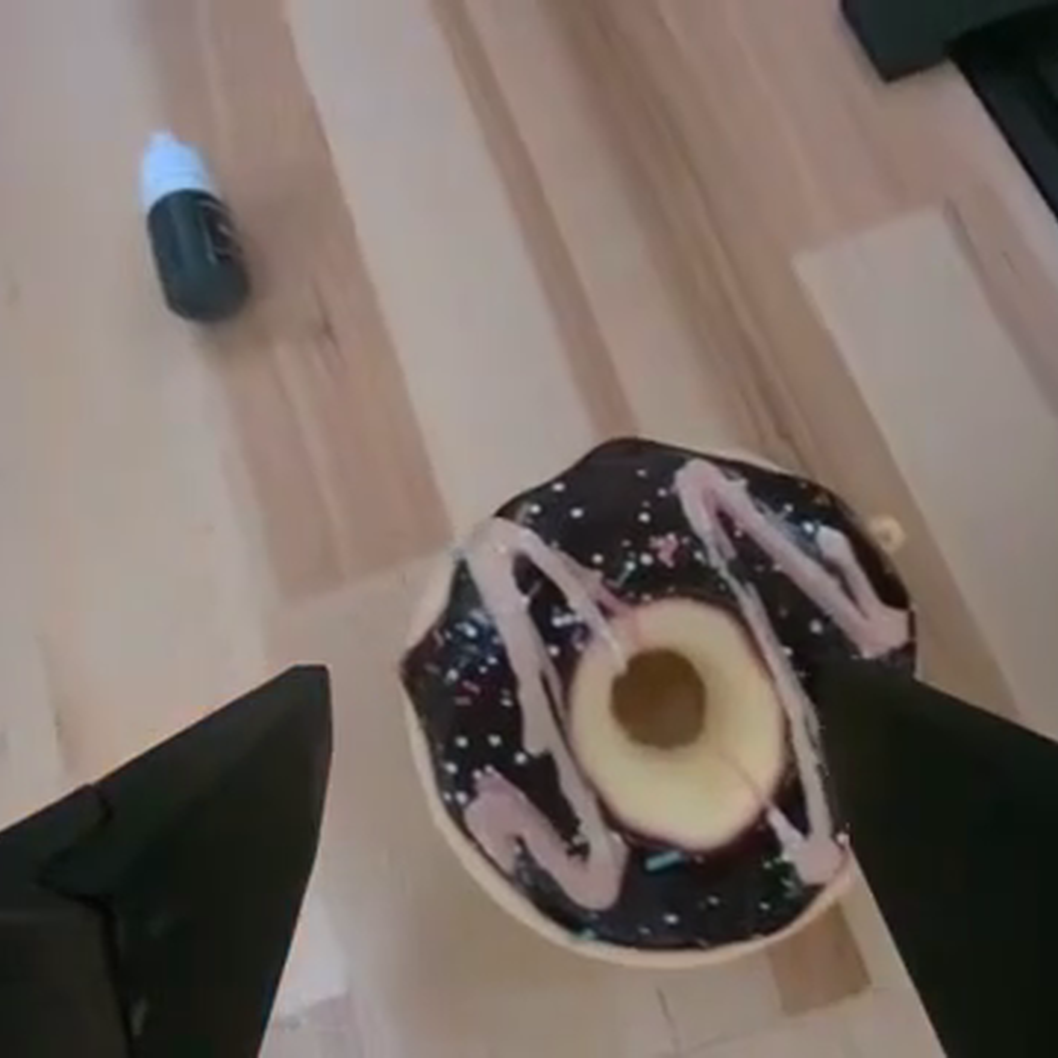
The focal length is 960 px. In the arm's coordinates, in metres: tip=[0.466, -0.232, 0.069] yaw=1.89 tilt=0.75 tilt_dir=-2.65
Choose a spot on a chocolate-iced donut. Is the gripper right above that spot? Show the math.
Chocolate-iced donut: pixel (650, 706)
Spot straight below the gripper: (609, 752)
Gap right in the picture ≈ 0.007 m
Gap up in the picture ≈ 0.007 m
Picture right, in the arm's axes = (cos(yaw), sin(yaw)) = (cos(1.89), sin(1.89)) = (-0.314, 0.949)
Picture up, in the arm's axes = (-sin(yaw), cos(yaw)) = (-0.949, -0.314)
Move = gap right * picture right + gap up * picture up = 0.007 * (-0.314, 0.949) + 0.007 * (-0.949, -0.314) = (-0.009, 0.004) m
Goal = tip + move = (0.466, -0.232) + (-0.009, 0.004) = (0.457, -0.228) m
Length of the move = sqrt((-0.009)^2 + 0.004^2) = 0.010 m
Lined up (within 0.02 m)? 0.010 < 0.02, so yes
